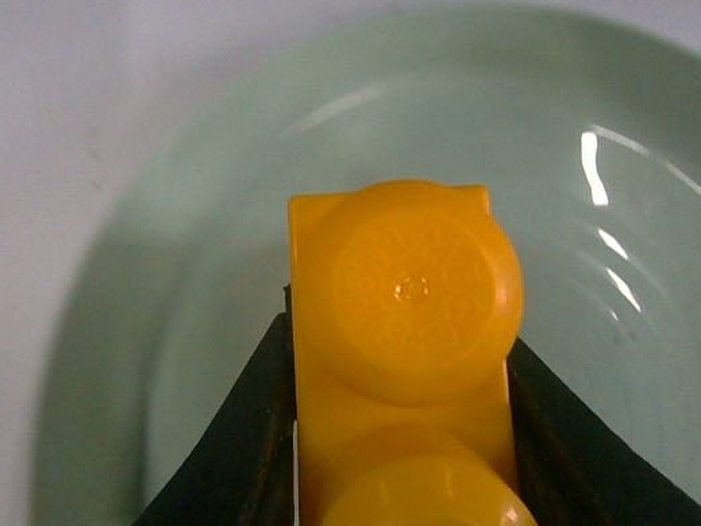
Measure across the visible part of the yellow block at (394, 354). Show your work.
Real span ≈ 2.8 cm
Edge pixels: (296, 358), (508, 351)
Span in the image = √((508 - 296)² + (358 - 351)²) = 212 px
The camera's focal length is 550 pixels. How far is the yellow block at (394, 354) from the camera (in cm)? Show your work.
Distance = focal length · real span / span in the image = 550 · 2.8 / 212 = 7.3 cm
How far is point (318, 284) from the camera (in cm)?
6.9
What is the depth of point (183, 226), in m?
0.126
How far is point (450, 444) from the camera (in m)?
0.068
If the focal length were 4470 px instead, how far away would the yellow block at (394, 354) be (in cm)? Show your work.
Distance = focal length · real span / span in the image = 4470 · 2.8 / 212 = 59.0 cm
